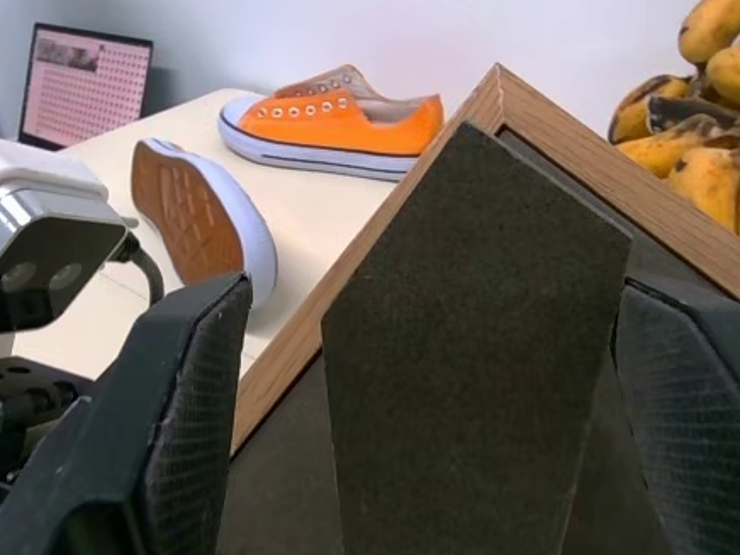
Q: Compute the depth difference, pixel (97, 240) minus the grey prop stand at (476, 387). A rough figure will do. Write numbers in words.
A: Seven centimetres.
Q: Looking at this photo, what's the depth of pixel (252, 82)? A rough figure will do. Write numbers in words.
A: Eighty-nine centimetres.
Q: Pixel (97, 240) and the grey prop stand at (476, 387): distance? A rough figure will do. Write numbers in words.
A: Twelve centimetres.
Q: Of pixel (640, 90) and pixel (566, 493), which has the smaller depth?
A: Pixel (566, 493).
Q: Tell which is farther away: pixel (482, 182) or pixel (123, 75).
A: Pixel (123, 75).
